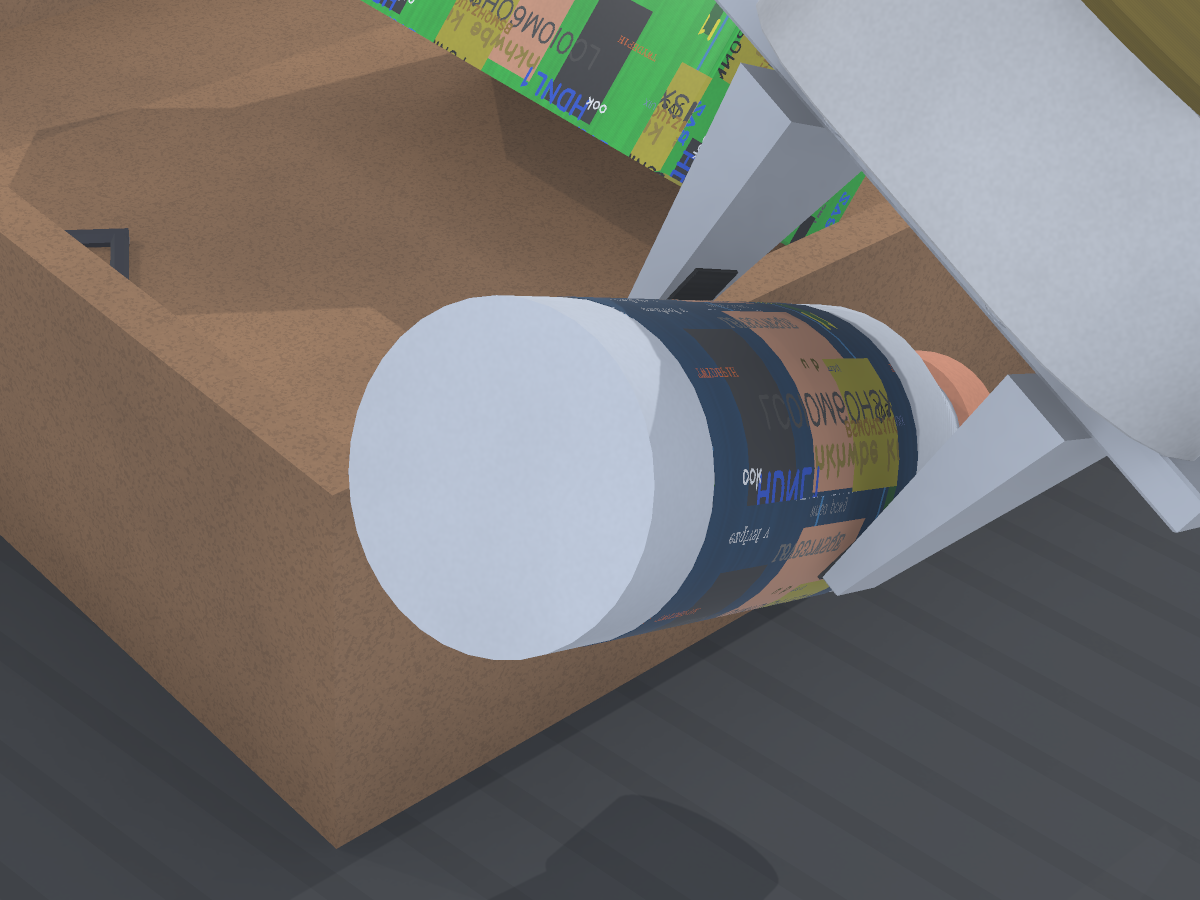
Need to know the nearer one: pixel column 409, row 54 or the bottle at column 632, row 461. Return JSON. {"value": "bottle at column 632, row 461"}
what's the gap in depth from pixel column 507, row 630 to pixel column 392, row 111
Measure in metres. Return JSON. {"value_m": 0.311}
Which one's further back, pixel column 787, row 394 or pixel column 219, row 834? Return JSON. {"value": "pixel column 219, row 834"}
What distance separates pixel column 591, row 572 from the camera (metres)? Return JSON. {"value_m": 0.277}
